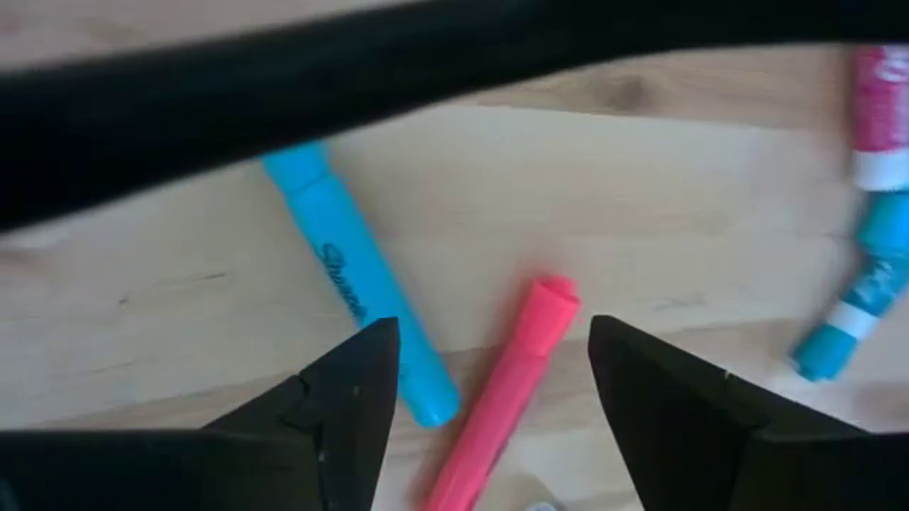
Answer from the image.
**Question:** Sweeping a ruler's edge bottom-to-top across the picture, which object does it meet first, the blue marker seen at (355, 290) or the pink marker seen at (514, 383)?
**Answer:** The pink marker

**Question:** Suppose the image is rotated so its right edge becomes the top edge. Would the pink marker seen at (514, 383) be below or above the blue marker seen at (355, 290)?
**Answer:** Above

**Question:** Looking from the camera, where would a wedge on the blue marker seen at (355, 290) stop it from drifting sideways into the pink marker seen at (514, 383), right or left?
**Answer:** Right

